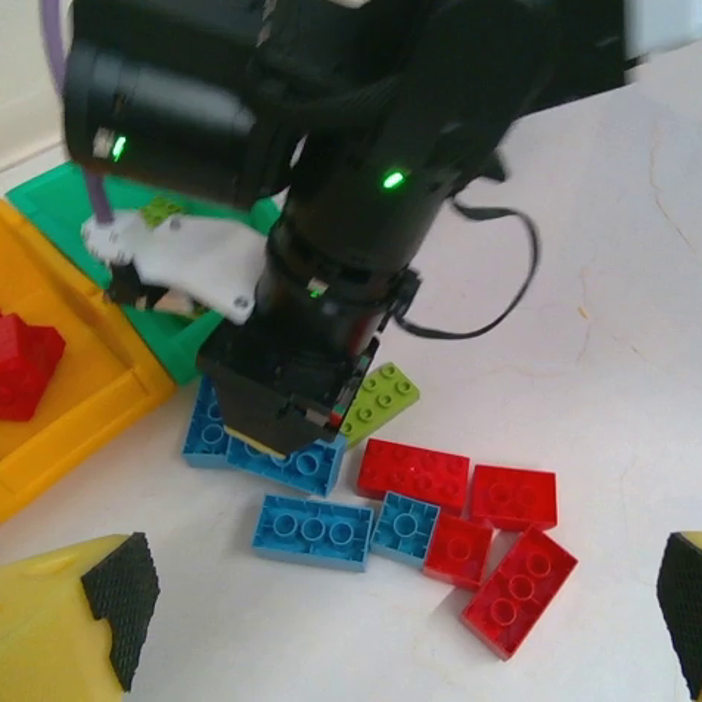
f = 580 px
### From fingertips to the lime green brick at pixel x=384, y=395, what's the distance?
~288 millimetres.

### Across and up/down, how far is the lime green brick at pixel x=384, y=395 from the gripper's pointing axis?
9 millimetres left, then 122 millimetres down.

